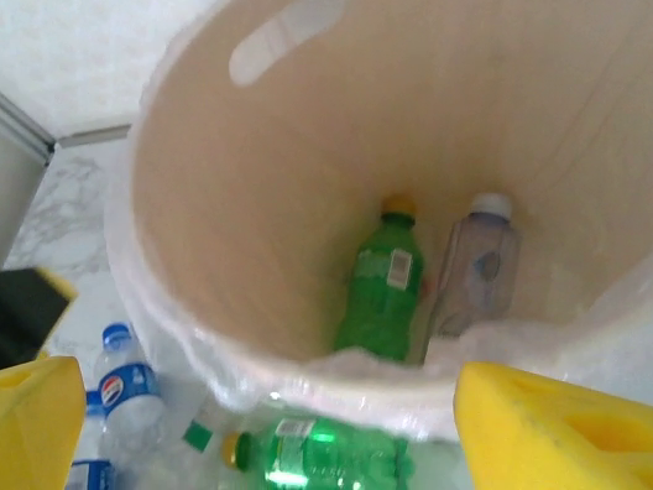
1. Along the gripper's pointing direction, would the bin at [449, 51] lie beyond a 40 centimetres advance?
no
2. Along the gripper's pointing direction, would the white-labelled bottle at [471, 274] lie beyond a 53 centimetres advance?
no
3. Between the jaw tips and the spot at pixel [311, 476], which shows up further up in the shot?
the jaw tips
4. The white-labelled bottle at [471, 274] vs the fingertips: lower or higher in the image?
higher
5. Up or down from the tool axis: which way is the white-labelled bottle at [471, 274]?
down
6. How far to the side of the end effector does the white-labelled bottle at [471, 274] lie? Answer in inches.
right 6.4 inches
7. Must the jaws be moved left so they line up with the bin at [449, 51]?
no
